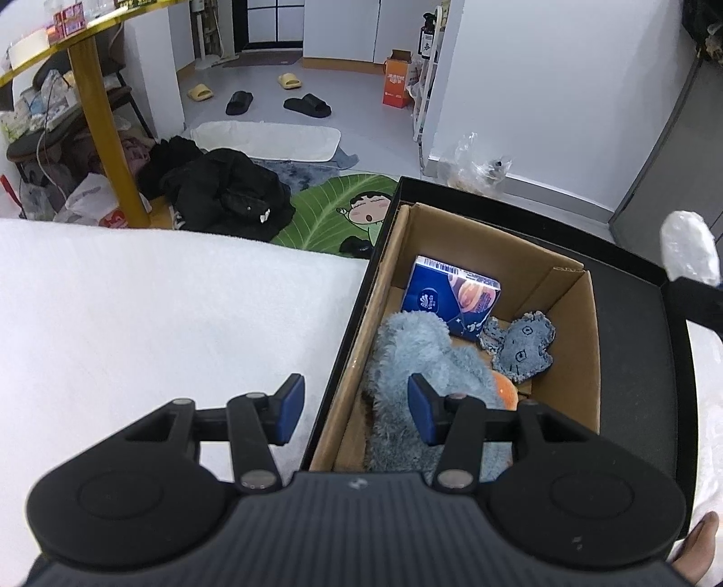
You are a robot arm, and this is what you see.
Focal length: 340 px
**What's the distance from my viewpoint to the yellow table leg?**
59.9 centimeters.

**Does the photo show a black tray?**
Yes.

**Locate the green leaf mat and estimate the distance from the camera (cm).**
[343, 202], 105.0 centimeters

**distance from camera to pixel [430, 227]?**
23.3 centimeters.

